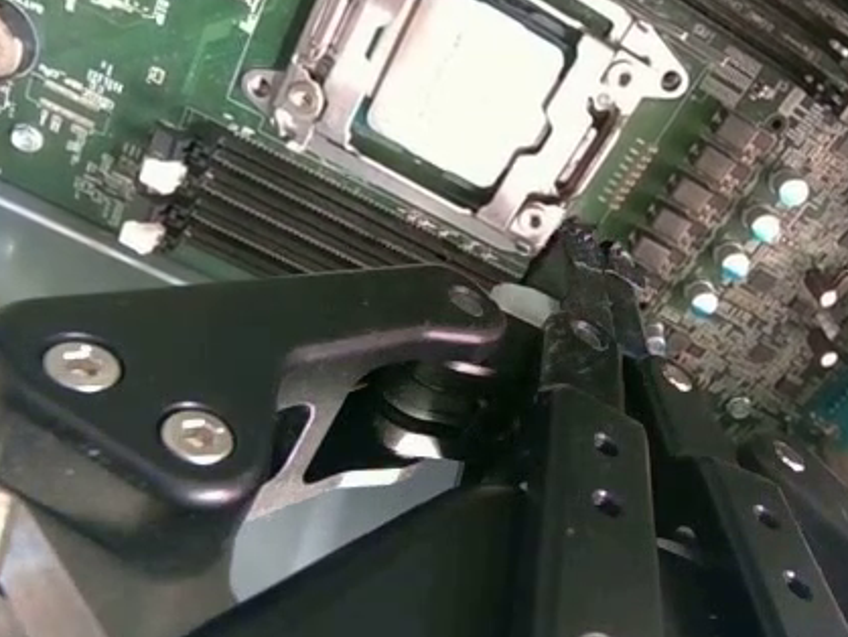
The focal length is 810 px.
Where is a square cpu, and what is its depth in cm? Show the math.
Position in the image: (471, 84)
Edge pixels: (393, 53), (544, 128)
Apparent size = √((544 - 393)² + (128 - 53)²) = 169 px
Actual size ≈ 4.3 cm
Depth = focal length · actual size / apparent size = 810 · 4.3 / 169 = 20.6 cm
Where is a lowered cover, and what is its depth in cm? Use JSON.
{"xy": [343, 27], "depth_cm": 20.1}
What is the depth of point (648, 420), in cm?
11.1
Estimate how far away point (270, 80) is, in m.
0.21
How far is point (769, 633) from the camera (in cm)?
7.4
